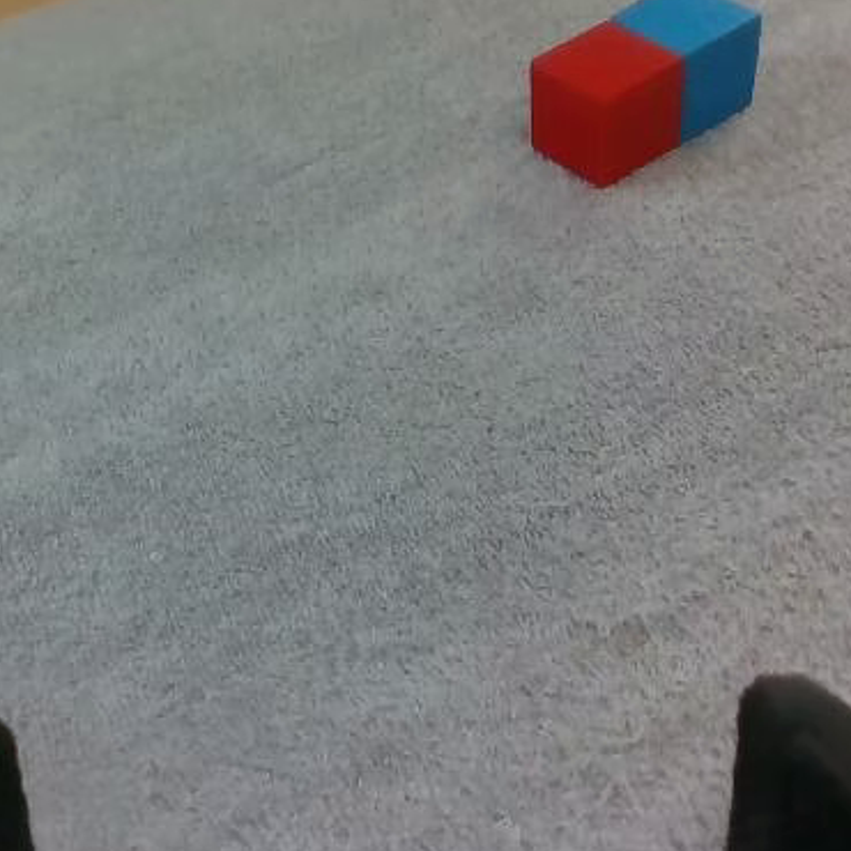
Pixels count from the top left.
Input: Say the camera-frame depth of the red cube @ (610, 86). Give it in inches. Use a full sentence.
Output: The estimated depth of the red cube @ (610, 86) from the camera is 19.8 inches.
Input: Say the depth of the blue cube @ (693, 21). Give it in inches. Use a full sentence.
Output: The estimated depth of the blue cube @ (693, 21) from the camera is 20.6 inches.
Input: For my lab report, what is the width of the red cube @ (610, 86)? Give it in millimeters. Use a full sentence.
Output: The red cube @ (610, 86) is roughly 54 millimeters across.
